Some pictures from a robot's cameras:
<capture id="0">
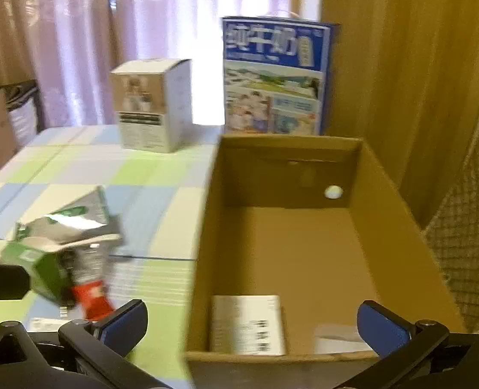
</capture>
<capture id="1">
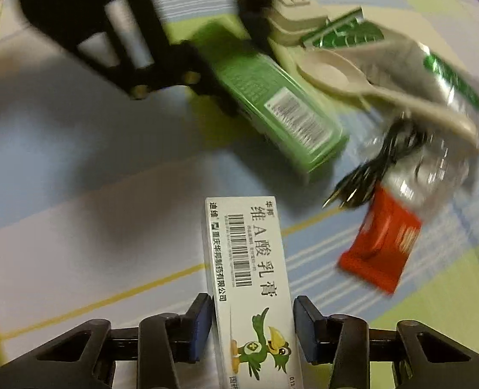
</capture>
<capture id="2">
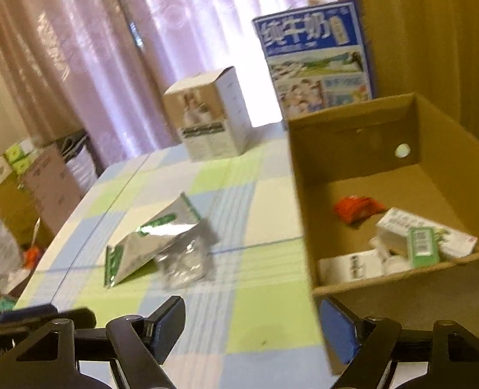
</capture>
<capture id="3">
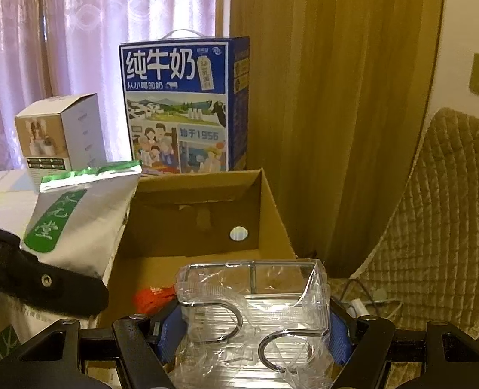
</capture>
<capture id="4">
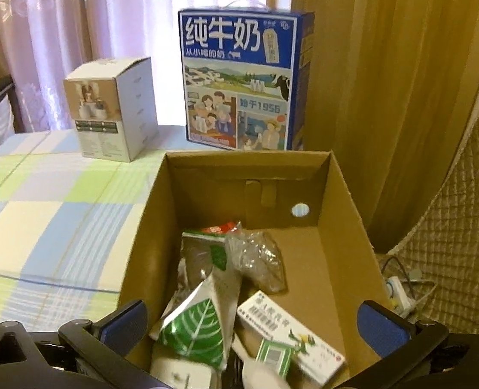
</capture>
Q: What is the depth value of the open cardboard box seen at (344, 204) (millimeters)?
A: Around 336 mm
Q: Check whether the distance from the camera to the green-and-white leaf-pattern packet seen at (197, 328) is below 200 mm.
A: No
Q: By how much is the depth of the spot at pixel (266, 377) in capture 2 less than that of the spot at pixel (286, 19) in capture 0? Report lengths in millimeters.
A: 239 mm
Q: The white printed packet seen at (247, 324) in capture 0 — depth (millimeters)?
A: Around 309 mm
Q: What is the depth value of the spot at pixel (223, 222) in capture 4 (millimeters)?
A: Around 451 mm
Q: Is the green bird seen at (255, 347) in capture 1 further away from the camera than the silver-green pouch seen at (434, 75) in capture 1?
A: No
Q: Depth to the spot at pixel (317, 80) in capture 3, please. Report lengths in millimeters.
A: Around 654 mm
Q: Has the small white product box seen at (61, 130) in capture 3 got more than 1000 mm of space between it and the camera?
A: No
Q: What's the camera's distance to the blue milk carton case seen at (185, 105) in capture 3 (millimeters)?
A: Around 533 mm
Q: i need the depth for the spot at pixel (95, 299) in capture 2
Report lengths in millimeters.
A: Around 461 mm
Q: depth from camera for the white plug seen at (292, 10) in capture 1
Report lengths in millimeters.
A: Around 245 mm
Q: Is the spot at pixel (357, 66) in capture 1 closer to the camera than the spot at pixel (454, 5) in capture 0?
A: Yes
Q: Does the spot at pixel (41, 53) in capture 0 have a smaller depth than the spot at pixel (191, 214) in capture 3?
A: No
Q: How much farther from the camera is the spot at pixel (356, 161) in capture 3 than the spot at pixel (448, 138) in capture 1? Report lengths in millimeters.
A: 580 mm
